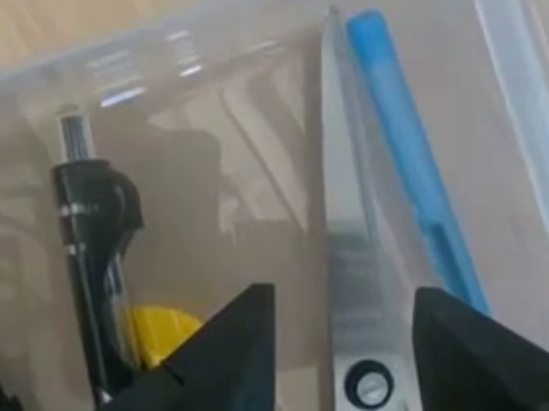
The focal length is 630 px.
Relative to the camera, what is the 3D location of the blades? Give three values in metres along the axes x right, y down, z forward. -> [0.011, -0.013, 0.139]
Roughly where is the scissors relative to the camera, in metres? Use x right, y down, z forward for the axes and give x, y, z. -> [0.015, 0.013, 0.140]
position of the pivot wrt camera, x right, y down, z forward, units metres? -> [0.018, 0.036, 0.141]
